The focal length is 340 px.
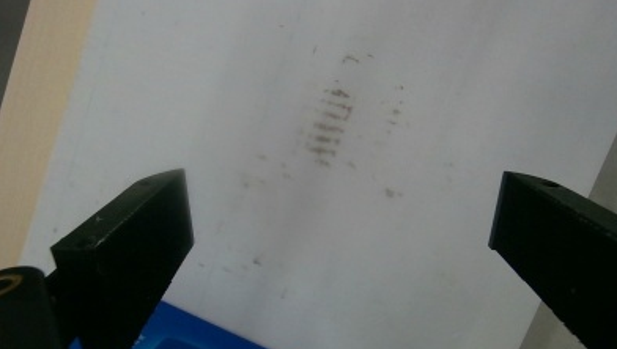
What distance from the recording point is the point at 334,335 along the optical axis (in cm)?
33.2

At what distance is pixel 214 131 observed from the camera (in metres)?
0.334

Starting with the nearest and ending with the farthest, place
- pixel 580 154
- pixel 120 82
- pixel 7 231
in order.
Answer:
pixel 580 154, pixel 120 82, pixel 7 231

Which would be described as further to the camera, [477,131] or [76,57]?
[76,57]

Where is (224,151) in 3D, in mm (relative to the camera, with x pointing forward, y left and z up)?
(334, 82, 22)

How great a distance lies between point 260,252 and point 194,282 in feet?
0.250

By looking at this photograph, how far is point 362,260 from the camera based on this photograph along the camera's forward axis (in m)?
0.324

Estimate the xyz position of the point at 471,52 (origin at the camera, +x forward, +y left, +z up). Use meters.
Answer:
(0.304, -0.145, 0.109)

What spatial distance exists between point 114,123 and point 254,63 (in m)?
0.157

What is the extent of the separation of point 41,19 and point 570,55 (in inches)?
20.17

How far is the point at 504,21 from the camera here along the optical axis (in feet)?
0.981

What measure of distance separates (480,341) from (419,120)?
8.44 inches

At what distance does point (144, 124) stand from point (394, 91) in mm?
247

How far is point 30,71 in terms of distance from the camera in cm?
35.5

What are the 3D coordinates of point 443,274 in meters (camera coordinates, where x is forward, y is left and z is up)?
(0.317, -0.125, -0.093)

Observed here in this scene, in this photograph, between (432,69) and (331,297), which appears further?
(331,297)

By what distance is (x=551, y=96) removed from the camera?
0.298 meters

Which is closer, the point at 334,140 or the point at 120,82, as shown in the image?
the point at 334,140

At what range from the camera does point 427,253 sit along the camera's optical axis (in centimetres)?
31.8

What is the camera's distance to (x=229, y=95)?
330mm

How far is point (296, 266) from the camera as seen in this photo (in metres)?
0.332

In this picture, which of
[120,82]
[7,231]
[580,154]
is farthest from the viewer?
[7,231]

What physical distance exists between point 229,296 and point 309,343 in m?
0.092
